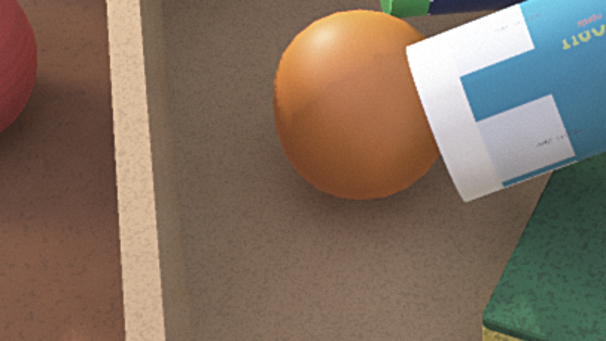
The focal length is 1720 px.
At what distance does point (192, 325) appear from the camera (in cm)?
65.6

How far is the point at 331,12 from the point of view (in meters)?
0.773

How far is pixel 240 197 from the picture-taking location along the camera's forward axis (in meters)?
0.700

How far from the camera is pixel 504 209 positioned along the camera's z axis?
685 millimetres

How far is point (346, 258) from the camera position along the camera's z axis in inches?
26.51

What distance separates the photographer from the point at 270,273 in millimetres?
671

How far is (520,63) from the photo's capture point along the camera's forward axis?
0.592 meters
